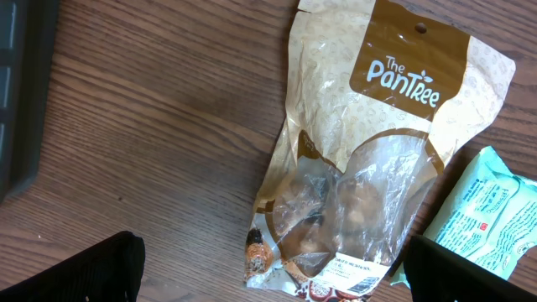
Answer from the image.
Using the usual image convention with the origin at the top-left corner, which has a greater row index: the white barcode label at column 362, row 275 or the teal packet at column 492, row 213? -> the white barcode label
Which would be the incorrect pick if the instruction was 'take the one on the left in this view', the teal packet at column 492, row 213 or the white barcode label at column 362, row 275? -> the teal packet
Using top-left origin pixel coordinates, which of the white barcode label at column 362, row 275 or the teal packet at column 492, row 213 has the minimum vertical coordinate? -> the teal packet
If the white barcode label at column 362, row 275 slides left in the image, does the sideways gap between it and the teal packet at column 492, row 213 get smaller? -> no
